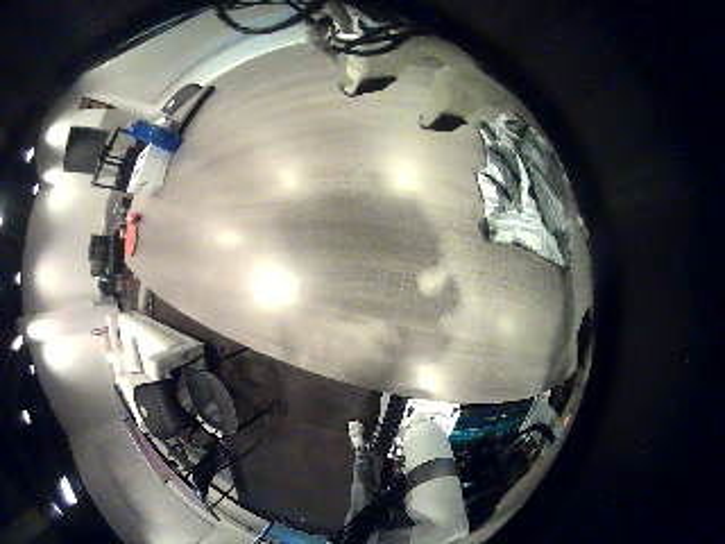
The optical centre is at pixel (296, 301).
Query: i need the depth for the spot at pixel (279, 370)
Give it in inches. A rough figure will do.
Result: 48
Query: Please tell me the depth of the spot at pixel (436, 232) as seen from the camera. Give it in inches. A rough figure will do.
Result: 7
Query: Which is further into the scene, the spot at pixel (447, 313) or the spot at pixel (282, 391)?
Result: spot at pixel (282, 391)
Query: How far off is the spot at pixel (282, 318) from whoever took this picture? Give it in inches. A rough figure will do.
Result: 11
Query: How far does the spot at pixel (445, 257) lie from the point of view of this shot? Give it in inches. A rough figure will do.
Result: 7
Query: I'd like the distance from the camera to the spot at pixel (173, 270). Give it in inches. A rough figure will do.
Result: 16
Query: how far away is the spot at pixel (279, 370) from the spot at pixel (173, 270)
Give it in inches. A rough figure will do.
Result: 41
